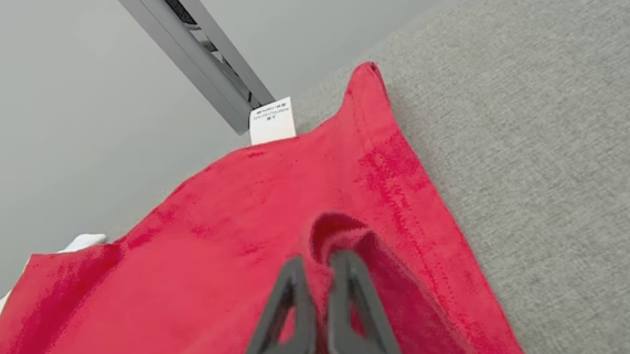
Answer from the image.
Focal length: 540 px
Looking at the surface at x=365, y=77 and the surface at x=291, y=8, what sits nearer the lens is the surface at x=365, y=77.
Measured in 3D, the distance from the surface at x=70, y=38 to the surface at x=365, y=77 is forty-six centimetres.
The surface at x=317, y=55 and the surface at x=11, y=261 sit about forty-nine centimetres from each other.
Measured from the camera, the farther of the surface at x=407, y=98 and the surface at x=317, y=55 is the surface at x=317, y=55.
